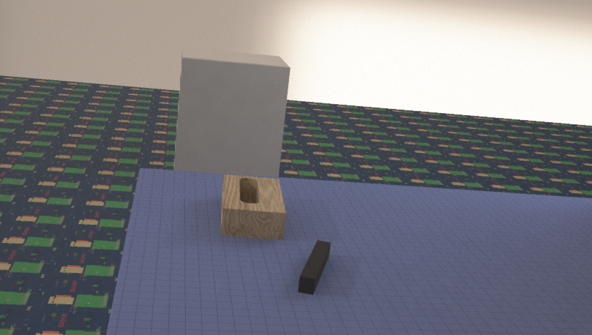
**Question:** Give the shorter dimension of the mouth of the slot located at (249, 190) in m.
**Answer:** 0.029 m

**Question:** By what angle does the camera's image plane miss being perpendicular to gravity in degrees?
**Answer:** 75°

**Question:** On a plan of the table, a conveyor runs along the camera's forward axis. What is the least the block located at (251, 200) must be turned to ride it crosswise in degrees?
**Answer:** 85°

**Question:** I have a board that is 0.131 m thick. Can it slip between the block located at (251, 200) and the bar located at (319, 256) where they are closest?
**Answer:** no

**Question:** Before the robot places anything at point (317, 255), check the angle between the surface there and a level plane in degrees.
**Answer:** 0°

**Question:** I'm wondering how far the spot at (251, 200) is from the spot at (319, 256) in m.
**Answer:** 0.273 m

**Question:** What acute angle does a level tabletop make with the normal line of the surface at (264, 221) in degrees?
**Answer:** 0°

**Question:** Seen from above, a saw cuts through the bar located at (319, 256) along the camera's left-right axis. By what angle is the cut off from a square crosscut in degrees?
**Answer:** 9°

